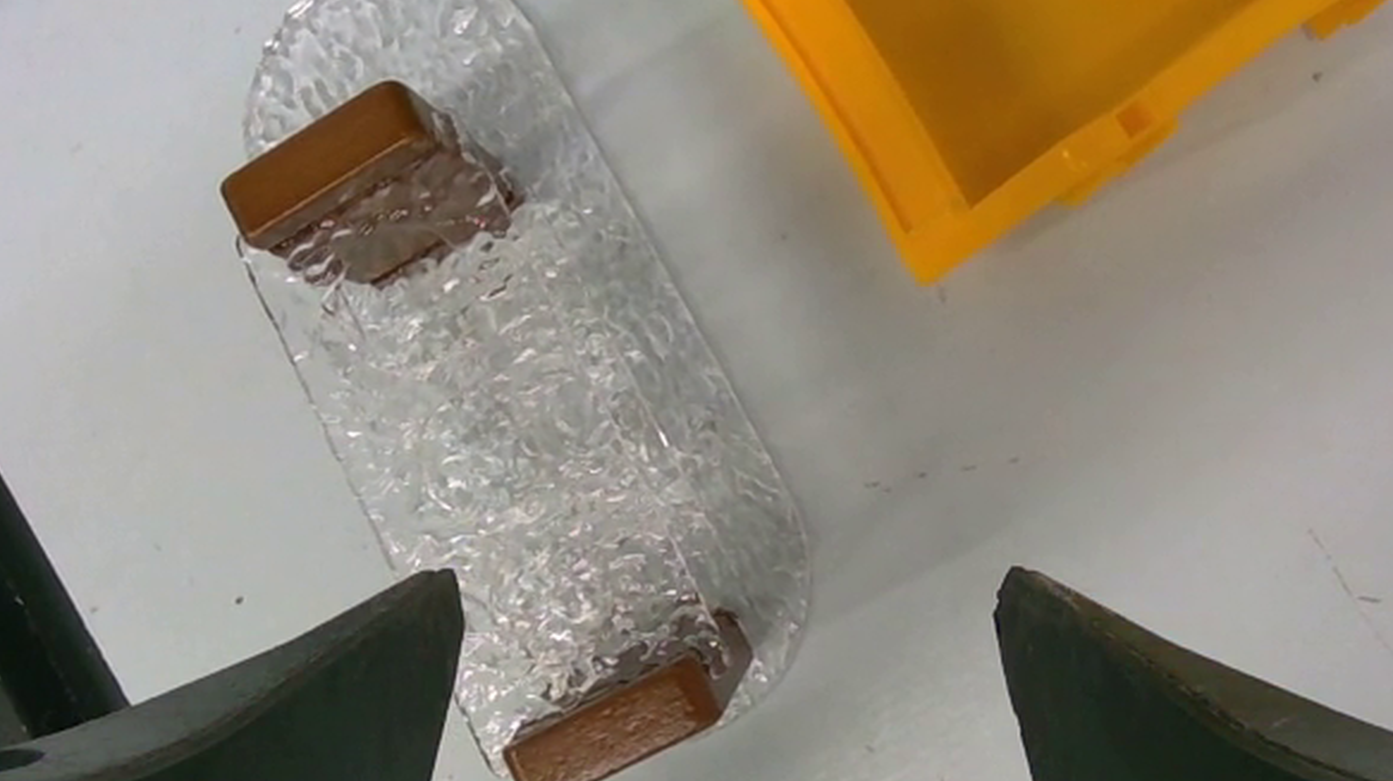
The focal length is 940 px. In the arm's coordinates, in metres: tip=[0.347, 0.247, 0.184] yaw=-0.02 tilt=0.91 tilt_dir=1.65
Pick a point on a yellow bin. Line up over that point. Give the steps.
Yellow bin: at (992, 53)
Going straight down, the gripper lands at: (799, 543)
Error right in the image ≈ 0.064 m
Error up in the image ≈ 0.158 m
Image right, in the arm's axes = (cos(yaw), sin(yaw)) = (cos(-0.02), sin(-0.02)) = (1.000, -0.020)
Image up, in the arm's axes = (-sin(yaw), cos(yaw)) = (0.020, 1.000)
Move = error right × image right + error up × image up = 0.064 × (1.000, -0.020) + 0.158 × (0.020, 1.000) = (0.067, 0.157) m
New position = tip + move = (0.347, 0.247) + (0.067, 0.157) = (0.414, 0.404) m
Length of the move = √(0.067² + 0.157²) = 0.171 m
Lined up to begin with (within 0.02 m)? 0.171 ≥ 0.02, so no
